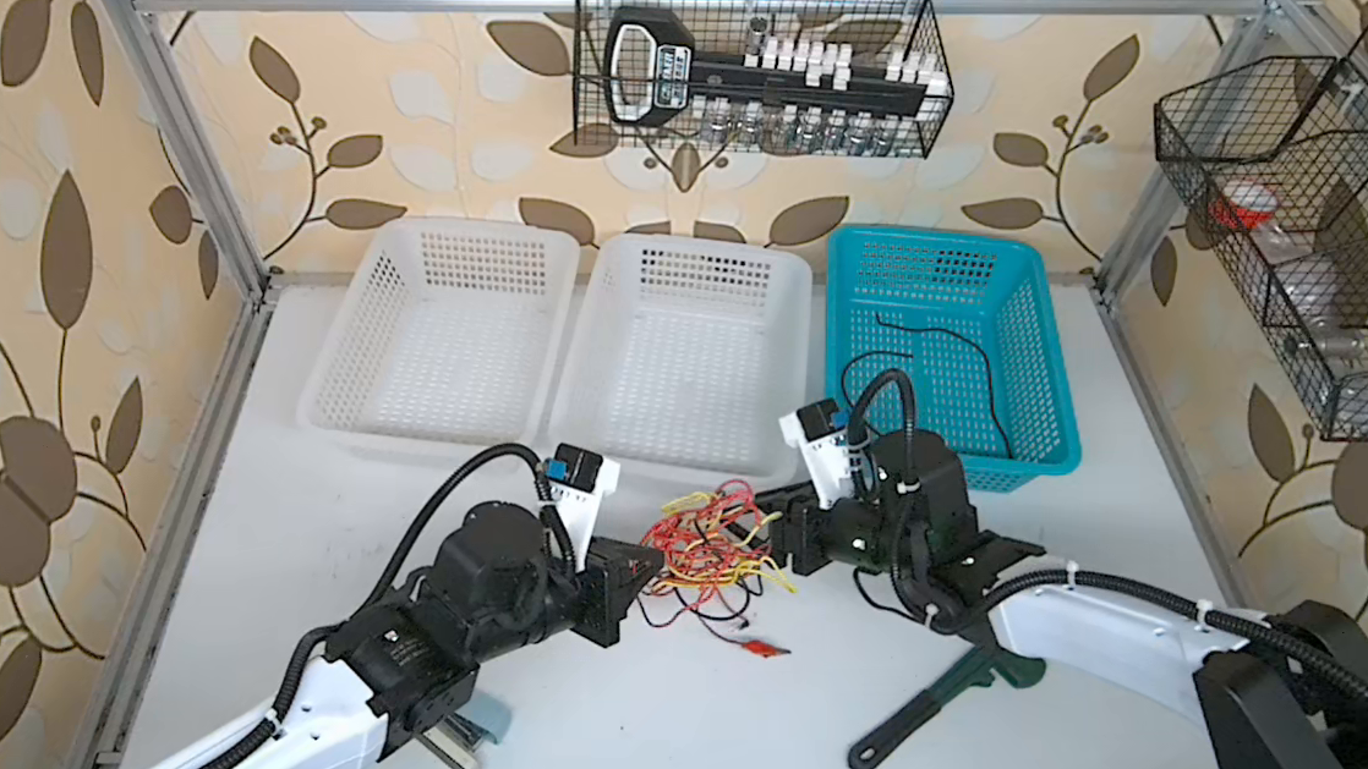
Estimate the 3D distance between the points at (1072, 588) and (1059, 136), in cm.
69.0
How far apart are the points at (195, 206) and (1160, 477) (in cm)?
120.5
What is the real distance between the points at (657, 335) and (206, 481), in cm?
57.1
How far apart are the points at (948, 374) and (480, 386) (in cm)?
58.3
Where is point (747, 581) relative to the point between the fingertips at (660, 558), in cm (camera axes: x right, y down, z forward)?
7.1, 1.5, -2.0
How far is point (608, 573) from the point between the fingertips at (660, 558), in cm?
11.2
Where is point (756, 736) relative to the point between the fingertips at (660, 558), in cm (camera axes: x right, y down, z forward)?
9.4, 18.6, 8.4
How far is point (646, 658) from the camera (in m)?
0.902
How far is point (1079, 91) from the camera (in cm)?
103.6
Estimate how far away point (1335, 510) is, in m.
0.884
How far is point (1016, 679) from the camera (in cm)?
86.5
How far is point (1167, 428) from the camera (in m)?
1.130
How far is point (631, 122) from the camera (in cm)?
90.8
